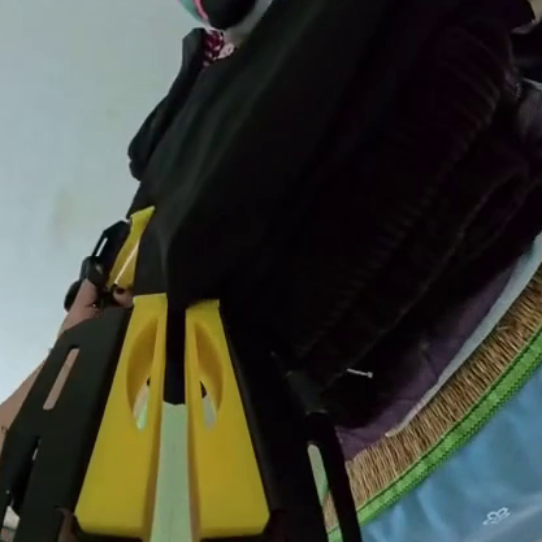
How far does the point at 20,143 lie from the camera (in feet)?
3.099

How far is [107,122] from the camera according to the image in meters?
0.989

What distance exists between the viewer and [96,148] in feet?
3.343

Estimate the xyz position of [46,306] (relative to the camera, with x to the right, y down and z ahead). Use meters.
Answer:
(-0.866, 0.126, 1.230)

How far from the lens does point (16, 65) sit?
0.832 metres

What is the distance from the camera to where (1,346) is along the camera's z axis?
1.269m

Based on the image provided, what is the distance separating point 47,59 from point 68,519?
121.5 cm

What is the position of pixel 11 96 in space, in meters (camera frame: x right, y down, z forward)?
(-0.757, -0.571, 0.870)

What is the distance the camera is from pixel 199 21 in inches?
35.06

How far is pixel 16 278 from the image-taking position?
3.766 ft

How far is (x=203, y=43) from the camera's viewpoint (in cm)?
54.8

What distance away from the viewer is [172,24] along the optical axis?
0.901 m

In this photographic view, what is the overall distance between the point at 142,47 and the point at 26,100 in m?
0.393

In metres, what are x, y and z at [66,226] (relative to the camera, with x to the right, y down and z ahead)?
(-0.684, -0.165, 1.111)
